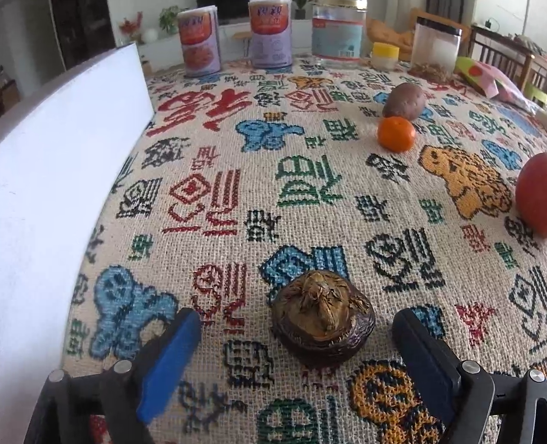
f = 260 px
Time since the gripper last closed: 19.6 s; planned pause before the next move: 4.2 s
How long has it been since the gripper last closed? It has been 19.6 s since the gripper last closed.
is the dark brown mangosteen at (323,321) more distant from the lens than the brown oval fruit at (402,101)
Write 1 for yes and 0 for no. 0
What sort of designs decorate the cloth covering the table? It has colourful woven character-like symbols and animal-like figures on a beige background.
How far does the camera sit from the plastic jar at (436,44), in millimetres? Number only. 311
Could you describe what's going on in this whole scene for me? A gripper with two dark, blue-padded fingers is reaching over a cloth-covered table, with a dark brown round object between its fingers. A few round, fruit-like items sit farther along, with cans and jars behind them. The background looks like a room in a home, with wooden chairs and some greenery.
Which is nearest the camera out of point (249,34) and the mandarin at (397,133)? mandarin at (397,133)
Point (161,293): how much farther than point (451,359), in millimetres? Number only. 66
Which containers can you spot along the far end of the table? Two pinkish cans and several clear jars, one with a yellow lid.
